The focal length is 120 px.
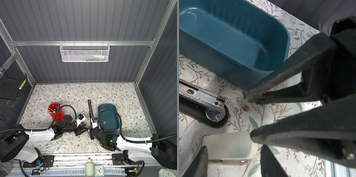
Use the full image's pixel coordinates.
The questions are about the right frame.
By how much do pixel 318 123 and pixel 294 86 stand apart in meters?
0.07

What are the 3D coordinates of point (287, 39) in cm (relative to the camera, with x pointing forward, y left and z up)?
(24.4, -3.4, 8.5)

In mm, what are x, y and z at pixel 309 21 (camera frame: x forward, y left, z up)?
(574, -166, 265)

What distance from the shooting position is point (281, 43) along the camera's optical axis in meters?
0.26

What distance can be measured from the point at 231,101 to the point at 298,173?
139mm

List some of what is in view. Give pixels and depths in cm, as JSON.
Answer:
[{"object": "blue tray", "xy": [202, 55], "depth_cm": 16.8}]

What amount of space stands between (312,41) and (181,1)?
276 mm

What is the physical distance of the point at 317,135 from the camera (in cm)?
8.2

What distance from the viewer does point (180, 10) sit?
0.22 m

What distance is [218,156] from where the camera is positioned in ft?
0.39

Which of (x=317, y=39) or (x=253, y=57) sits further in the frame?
(x=253, y=57)

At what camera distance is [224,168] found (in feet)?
0.49

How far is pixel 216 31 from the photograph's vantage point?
0.25 meters

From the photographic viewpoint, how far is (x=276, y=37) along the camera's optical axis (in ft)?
0.90

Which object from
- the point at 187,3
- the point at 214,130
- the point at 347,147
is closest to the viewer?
the point at 347,147

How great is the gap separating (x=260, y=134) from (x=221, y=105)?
0.09 m

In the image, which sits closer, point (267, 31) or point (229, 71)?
point (229, 71)

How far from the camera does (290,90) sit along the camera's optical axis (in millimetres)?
140
